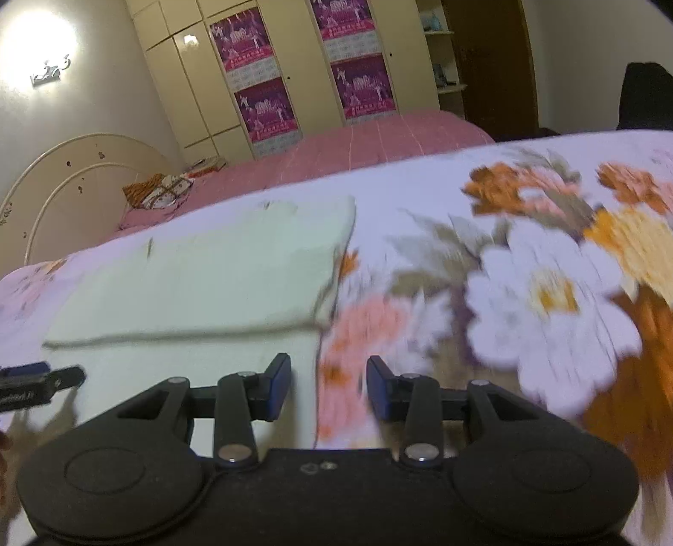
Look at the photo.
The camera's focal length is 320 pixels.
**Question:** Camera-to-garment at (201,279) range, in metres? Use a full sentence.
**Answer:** Seen from the camera, the garment at (201,279) lies at a depth of 0.29 meters.

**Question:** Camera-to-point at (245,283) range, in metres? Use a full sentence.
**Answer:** Seen from the camera, the point at (245,283) lies at a depth of 0.27 meters.

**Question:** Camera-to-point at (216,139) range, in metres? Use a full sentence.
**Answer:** Seen from the camera, the point at (216,139) lies at a depth of 2.34 meters.

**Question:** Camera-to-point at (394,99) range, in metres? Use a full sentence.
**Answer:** Seen from the camera, the point at (394,99) lies at a depth of 2.17 meters.

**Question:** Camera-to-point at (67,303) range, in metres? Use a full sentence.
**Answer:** Seen from the camera, the point at (67,303) lies at a depth of 0.35 meters.

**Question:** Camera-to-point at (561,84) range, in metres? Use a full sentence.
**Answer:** Seen from the camera, the point at (561,84) lies at a depth of 2.04 meters.

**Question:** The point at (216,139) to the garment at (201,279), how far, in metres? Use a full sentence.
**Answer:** The distance separating the point at (216,139) and the garment at (201,279) is roughly 2.48 meters.

